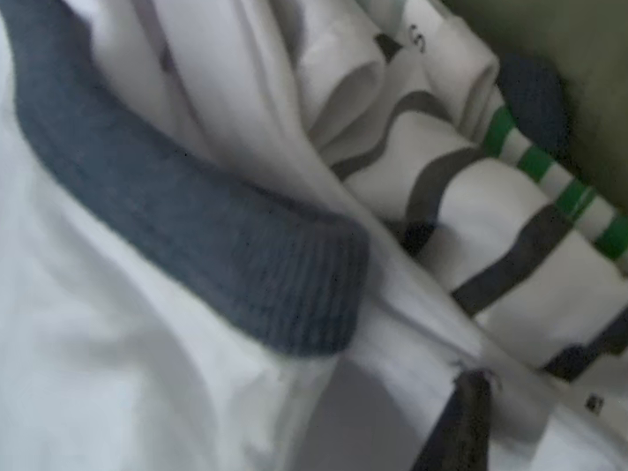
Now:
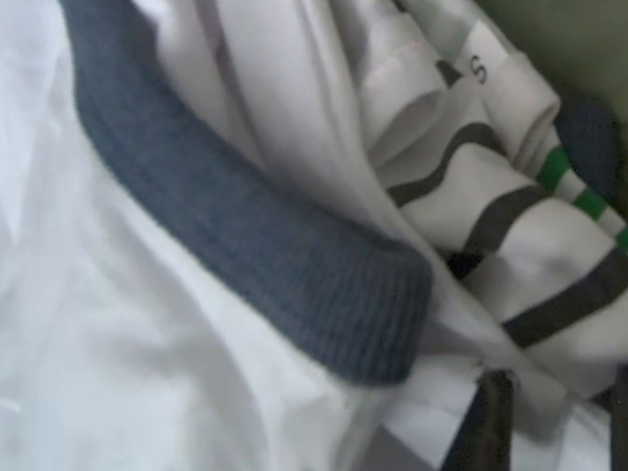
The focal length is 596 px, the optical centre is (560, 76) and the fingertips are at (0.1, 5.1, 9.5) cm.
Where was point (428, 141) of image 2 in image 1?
[371, 114]
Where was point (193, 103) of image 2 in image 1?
[128, 97]
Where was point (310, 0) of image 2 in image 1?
out of view
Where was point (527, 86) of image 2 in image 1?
[464, 49]
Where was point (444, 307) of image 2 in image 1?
[388, 278]
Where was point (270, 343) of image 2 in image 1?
[211, 326]
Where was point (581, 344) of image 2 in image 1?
[522, 305]
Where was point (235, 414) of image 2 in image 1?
[185, 401]
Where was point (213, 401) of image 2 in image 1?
[163, 389]
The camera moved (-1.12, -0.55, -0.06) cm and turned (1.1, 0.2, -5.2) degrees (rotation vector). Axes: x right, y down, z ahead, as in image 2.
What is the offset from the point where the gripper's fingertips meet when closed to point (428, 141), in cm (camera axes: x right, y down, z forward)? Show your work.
Same point in image 1: (371, 114)
Lens distortion: small
Corrected for the turn = (371, 114) rotated by (-1.1, -0.2, 5.2) degrees = (365, 108)
Shift in x = 365 − 428 = -63 px
Pixels from centre = 365 − 560 = -195 px
Depth = (focal length × move right − pixels from centre × move ahead) ÷ shift = (596 × (-1.12) − (-195) × (-0.06)) ÷ (-63) = (-667.52 − 11.7) ÷ (-63) = -679.22 ÷ (-63) = 10.8 cm
Right of the camera = (x − centre x) × depth ÷ focal length = (428 − 560) × 10.8 ÷ 596 = -2.4 cm
Down from the camera = (y − centre y) × depth ÷ focal length = (141 − 76) × 10.8 ÷ 596 = 1.2 cm
From the fingertips = (right, down, depth) − fingertips = (-2.4, 1.2, 10.8) − (0.1, 5.1, 9.5) = (-2.5, -3.9, 1.3) cm
If I closed now, would that point be between the fingertips? no
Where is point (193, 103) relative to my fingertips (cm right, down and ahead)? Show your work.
Same point in image 1: (128, 97)
Lens distortion: small
Corrected for the turn = (128, 97) rotated by (-1.1, -0.2, 5.2) degrees = (124, 69)
Shift in x = 124 − 193 = -69 px
Pixels from centre = 124 − 560 = -436 px
Depth = (focal length × move right − pixels from centre × move ahead) ÷ shift = (596 × (-1.12) − (-436) × (-0.06)) ÷ (-69) = (-667.52 − 26.16) ÷ (-69) = -693.68 ÷ (-69) = 10.1 cm
Right of the camera = (x − centre x) × depth ÷ focal length = (193 − 560) × 10.1 ÷ 596 = -6.2 cm
Down from the camera = (y − centre y) × depth ÷ focal length = (103 − 76) × 10.1 ÷ 596 = 0.5 cm
From the fingertips = (right, down, depth) − fingertips = (-6.2, 0.5, 10.1) − (0.1, 5.1, 9.5) = (-6.3, -4.6, 0.6) cm
If I closed now, would that point be between the fingertips? no
